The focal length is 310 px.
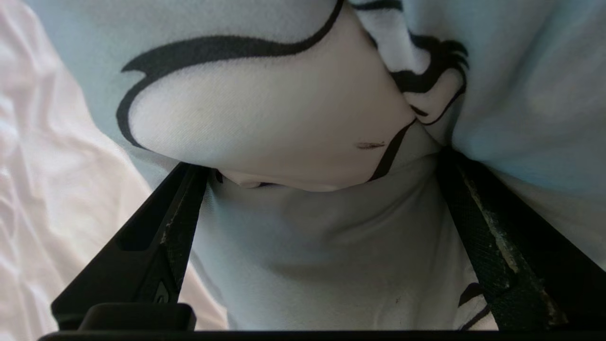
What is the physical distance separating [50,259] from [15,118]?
0.113m

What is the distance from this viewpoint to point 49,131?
0.731ft

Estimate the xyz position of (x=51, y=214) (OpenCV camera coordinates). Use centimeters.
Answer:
(-19.3, 3.3, 23.6)

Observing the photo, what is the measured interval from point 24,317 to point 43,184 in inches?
5.34

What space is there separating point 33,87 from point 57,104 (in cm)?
2.7

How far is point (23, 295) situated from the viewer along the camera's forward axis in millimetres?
267

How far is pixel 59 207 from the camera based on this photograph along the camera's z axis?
9.12 inches

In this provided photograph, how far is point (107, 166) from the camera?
0.682 feet

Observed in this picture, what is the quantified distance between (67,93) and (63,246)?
0.118 meters

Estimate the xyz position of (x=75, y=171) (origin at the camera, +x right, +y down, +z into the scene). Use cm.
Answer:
(-16.2, 0.0, 22.0)

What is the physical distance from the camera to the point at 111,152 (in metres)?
0.205

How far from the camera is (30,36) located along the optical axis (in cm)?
21.6

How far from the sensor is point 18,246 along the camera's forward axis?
10.15 inches

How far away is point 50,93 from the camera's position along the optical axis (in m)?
0.217

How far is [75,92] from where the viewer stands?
208 millimetres

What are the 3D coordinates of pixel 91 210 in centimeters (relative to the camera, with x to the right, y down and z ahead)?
(-15.2, 2.8, 22.0)

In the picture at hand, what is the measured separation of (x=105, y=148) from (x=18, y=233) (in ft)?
0.438

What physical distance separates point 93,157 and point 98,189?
0.022 m
